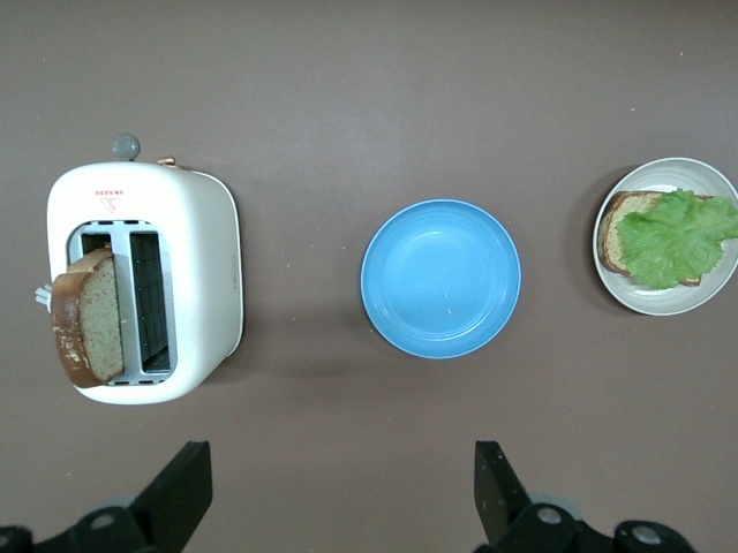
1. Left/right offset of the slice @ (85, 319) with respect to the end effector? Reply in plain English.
Laterally, the slice @ (85, 319) lies away from the gripper tips by 21.5 cm left.
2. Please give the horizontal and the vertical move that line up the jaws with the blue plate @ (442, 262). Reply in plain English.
The gripper is lined up with the blue plate @ (442, 262) once it moves 9.7 cm right and 5.1 cm up.
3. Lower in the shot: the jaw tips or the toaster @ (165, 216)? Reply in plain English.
In the shot, the jaw tips appear lower than the toaster @ (165, 216).
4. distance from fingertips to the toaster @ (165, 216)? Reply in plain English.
Distance from the fingertips to the toaster @ (165, 216): 30.6 cm.
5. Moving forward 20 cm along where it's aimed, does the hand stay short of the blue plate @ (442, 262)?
yes
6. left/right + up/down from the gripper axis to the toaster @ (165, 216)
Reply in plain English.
The in-plane displacement from the gripper axis to the toaster @ (165, 216) amounts to 17.1 cm left and 9.9 cm up.
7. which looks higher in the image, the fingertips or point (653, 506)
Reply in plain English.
The fingertips are higher in the image.
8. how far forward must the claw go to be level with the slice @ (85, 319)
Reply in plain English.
Measured along the approach axis, the fingertips are short of the slice @ (85, 319) by 18.4 cm.
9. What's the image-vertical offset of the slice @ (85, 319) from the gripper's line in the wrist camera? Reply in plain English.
In the end effector frame, the vertical misalignment between the approach axis and the slice @ (85, 319) is 1.6 cm up.
